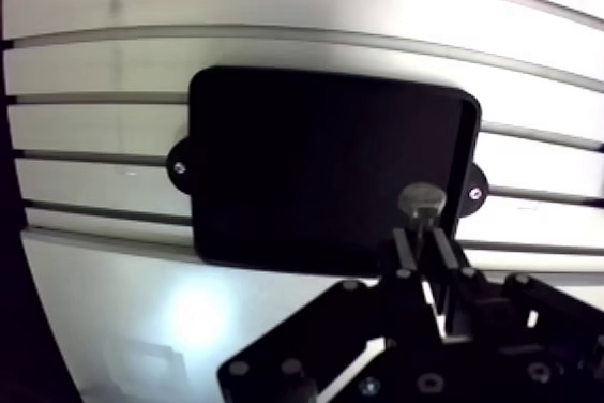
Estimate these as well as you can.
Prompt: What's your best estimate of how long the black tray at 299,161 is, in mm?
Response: 232

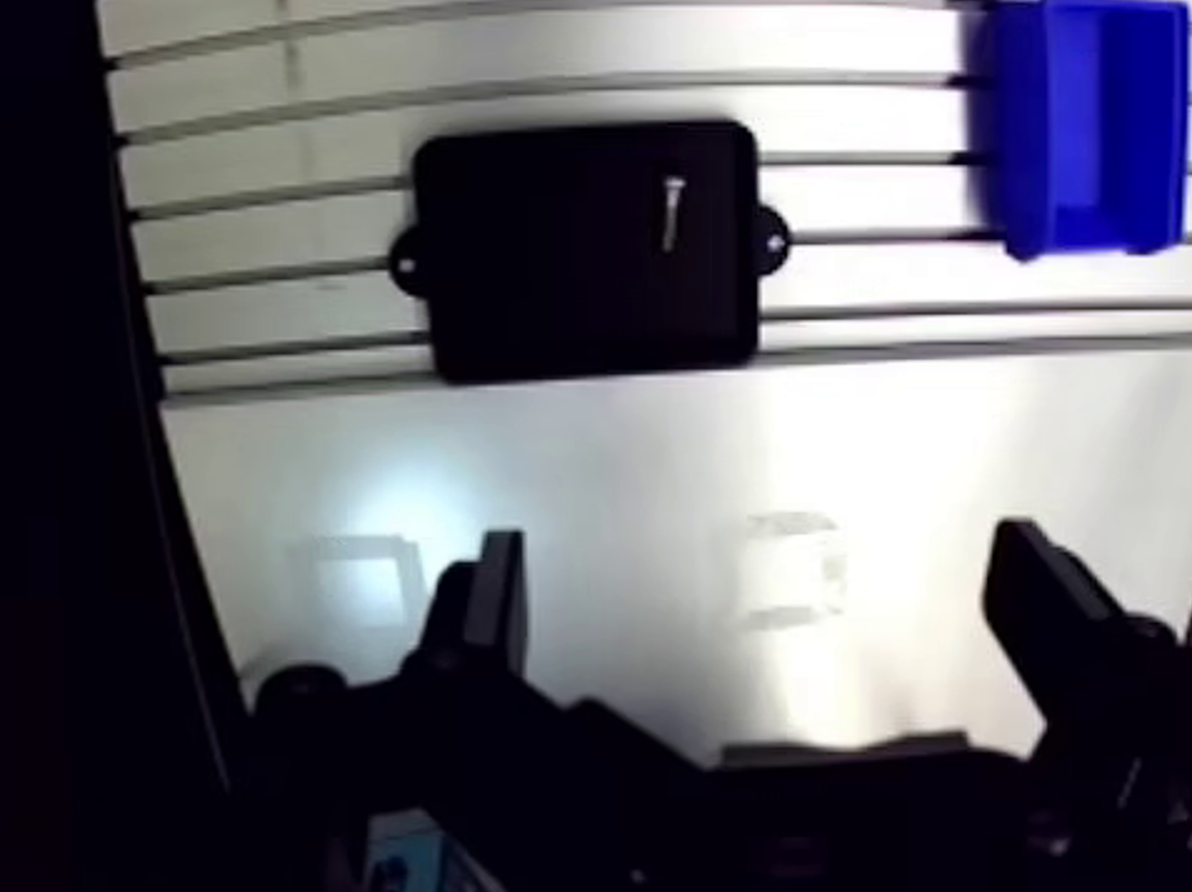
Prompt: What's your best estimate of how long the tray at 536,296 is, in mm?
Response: 243

